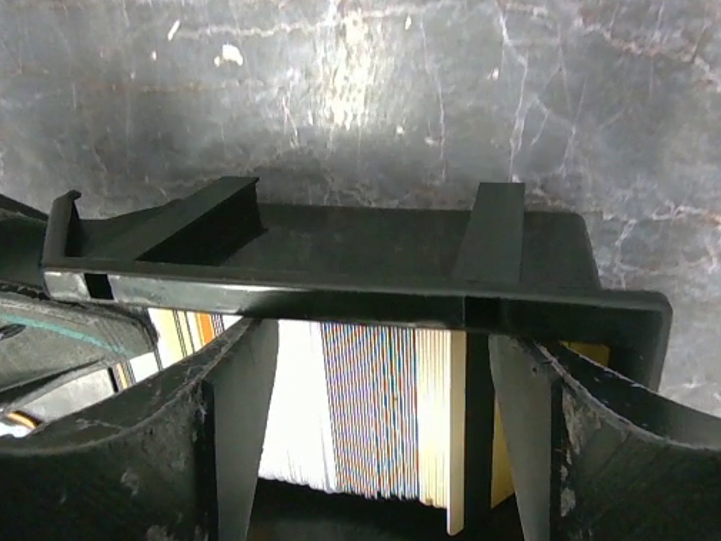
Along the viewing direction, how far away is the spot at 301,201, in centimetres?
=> 20.7 cm from the camera.
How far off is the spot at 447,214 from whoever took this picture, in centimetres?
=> I'd say 18.4 cm.
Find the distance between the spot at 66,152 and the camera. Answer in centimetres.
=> It's roughly 23.5 cm from the lens.
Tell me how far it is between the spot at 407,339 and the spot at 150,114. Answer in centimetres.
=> 13.4 cm or so.
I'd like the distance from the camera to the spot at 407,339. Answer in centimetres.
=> The camera is 15.6 cm from the spot at 407,339.
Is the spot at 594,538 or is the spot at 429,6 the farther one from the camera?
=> I'd go with the spot at 429,6.
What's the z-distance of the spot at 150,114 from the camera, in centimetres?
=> 21.3 cm.
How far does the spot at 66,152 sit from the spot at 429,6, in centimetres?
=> Somewhere around 16.2 cm.
